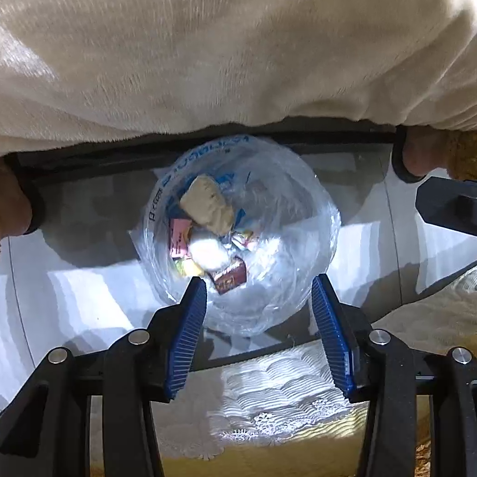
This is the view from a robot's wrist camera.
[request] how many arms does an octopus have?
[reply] An octopus has eight arms.
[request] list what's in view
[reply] A clear plastic-lined bin with wrappers and crumpled bits in it, two black gripper fingers with blue pads, beige fabric, lacy cloth and a pale floor.
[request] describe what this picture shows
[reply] A two-fingered black gripper is held over a round bin lined with clear plastic that has a few bits of trash inside, with beige fabric above it and lacy cloth below.
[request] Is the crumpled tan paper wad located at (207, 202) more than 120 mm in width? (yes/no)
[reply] No
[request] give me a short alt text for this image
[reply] Top-down view of a gripper above a plastic-lined trash bin between draped fabrics.
